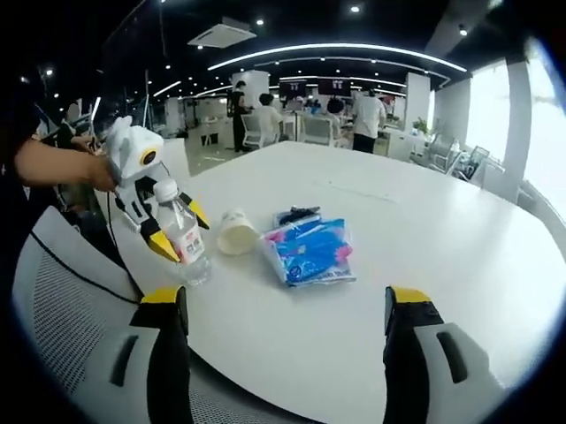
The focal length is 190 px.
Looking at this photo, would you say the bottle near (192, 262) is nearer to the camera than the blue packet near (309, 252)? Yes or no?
Yes.
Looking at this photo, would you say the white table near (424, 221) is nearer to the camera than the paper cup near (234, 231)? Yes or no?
No.
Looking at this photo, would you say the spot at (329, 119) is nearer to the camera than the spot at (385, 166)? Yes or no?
No.
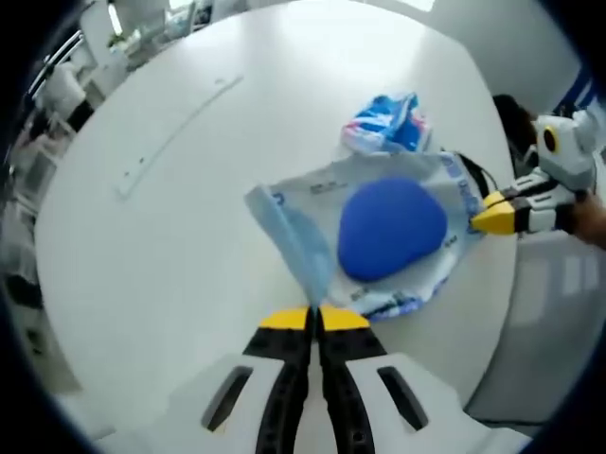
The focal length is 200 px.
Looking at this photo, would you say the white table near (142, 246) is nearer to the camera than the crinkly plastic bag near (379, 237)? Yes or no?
No.
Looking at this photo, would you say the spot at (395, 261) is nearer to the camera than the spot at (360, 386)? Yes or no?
No.
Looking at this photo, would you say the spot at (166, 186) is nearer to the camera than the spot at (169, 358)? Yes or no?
No.
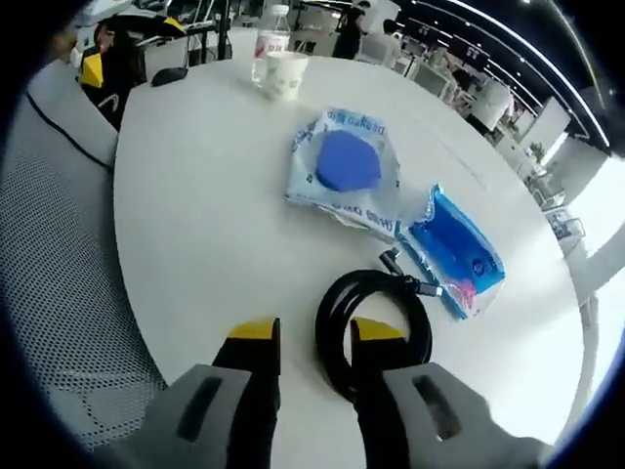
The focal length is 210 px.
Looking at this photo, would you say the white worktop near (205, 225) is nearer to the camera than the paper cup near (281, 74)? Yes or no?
Yes.
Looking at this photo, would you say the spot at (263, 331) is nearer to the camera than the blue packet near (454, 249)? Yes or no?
Yes.
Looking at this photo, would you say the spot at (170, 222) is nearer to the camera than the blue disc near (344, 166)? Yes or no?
Yes.
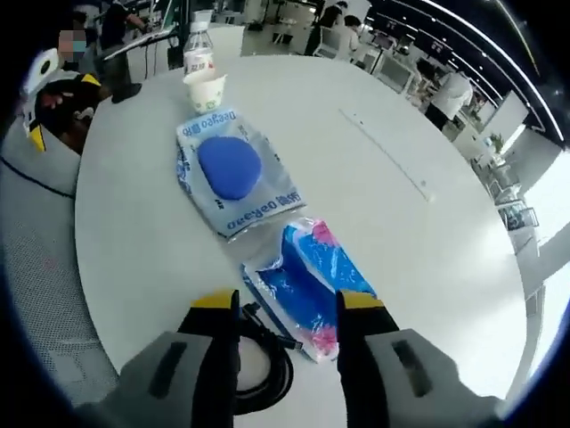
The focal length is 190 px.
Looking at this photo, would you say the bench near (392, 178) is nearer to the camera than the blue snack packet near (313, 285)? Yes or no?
No.
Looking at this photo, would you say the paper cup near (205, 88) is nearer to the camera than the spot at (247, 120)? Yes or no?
Yes.
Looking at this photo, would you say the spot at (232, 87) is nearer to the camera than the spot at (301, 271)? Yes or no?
No.
